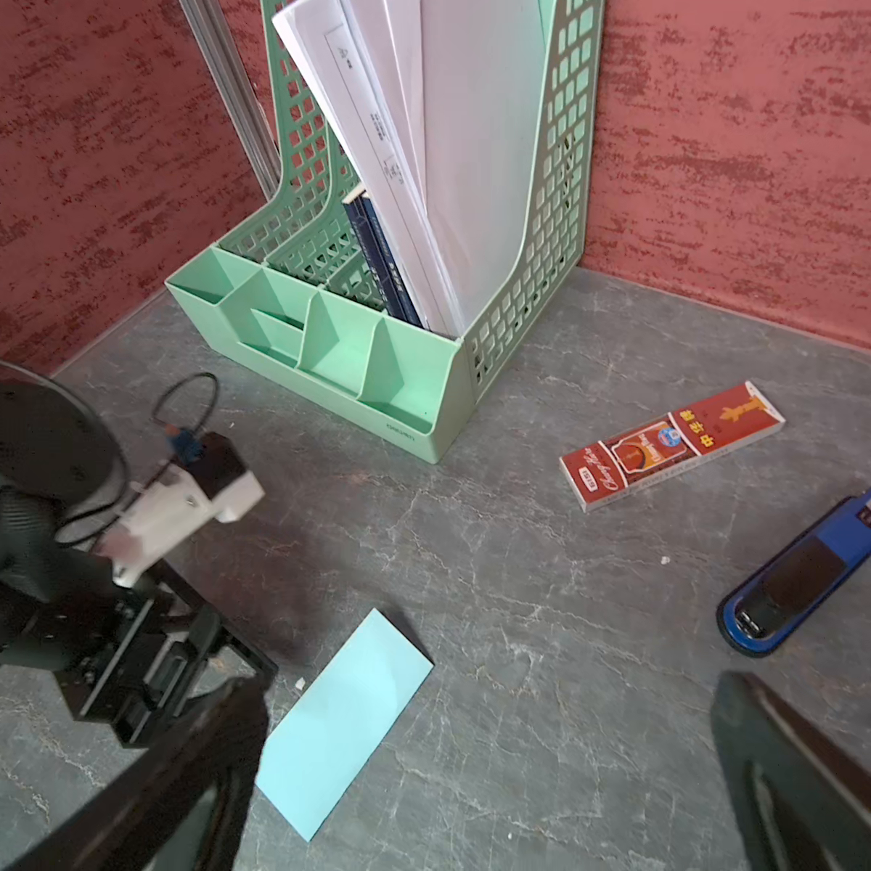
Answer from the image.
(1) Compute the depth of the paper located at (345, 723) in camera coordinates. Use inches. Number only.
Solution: 13
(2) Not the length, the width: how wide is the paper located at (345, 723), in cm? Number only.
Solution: 6
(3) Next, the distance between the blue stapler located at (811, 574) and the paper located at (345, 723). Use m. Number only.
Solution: 0.32
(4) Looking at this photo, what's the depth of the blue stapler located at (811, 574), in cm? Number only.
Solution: 31
